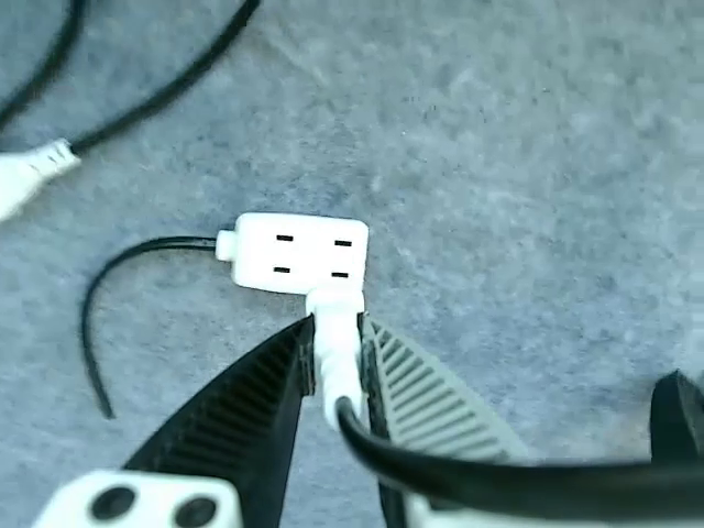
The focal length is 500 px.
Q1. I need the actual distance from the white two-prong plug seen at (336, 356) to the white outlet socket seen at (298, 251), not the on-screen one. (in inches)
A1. approximately 3.0 inches

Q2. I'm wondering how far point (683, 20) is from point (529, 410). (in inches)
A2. approximately 6.7 inches

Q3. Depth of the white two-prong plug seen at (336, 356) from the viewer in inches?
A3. approximately 4.5 inches

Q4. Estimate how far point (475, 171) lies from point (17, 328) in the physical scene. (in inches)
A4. approximately 8.1 inches

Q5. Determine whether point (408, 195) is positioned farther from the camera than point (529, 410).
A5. no

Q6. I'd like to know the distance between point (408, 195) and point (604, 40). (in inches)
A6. approximately 3.5 inches

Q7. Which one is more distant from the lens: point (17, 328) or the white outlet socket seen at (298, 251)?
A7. point (17, 328)

